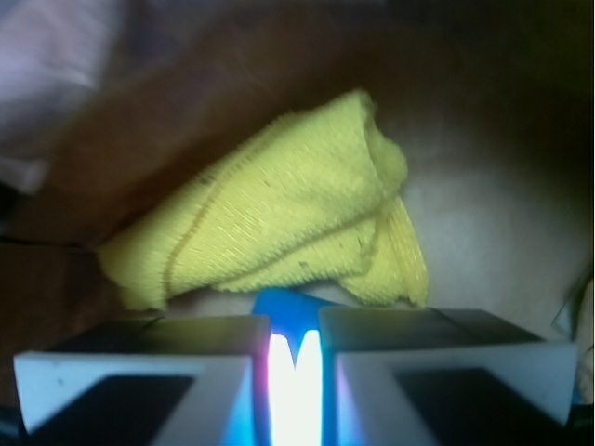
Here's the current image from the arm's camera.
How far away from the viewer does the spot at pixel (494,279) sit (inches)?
4.4 inches
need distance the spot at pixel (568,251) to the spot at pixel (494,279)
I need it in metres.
0.030 metres
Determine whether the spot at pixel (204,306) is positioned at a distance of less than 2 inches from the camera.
No
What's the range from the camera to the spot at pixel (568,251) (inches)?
4.2 inches
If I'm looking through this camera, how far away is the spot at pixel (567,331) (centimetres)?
10.2 centimetres
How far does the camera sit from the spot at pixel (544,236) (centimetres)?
10.9 centimetres
